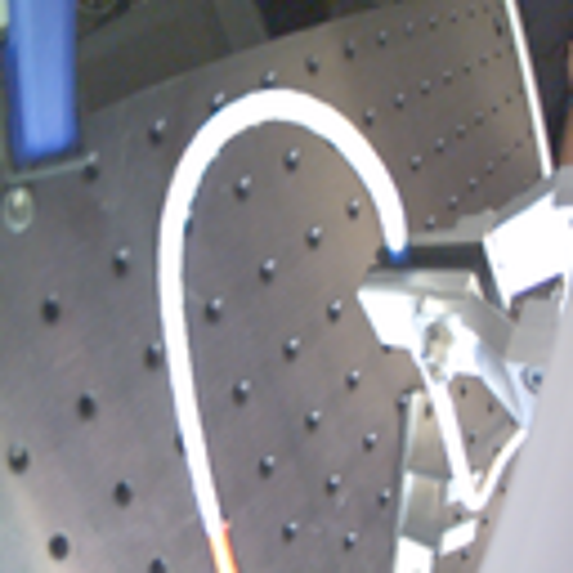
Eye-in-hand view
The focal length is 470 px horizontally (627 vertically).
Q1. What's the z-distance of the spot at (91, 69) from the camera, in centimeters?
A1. approximately 38.3 cm

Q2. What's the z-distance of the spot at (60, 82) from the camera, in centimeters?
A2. approximately 11.1 cm

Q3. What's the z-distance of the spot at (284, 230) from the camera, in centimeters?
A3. approximately 17.9 cm

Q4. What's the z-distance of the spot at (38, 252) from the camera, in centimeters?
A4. approximately 12.6 cm

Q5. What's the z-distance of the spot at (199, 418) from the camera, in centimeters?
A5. approximately 15.7 cm

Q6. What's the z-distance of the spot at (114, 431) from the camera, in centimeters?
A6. approximately 13.9 cm

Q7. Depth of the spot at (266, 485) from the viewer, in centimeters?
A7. approximately 17.2 cm

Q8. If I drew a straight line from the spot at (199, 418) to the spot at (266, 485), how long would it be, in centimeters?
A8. approximately 3.5 cm

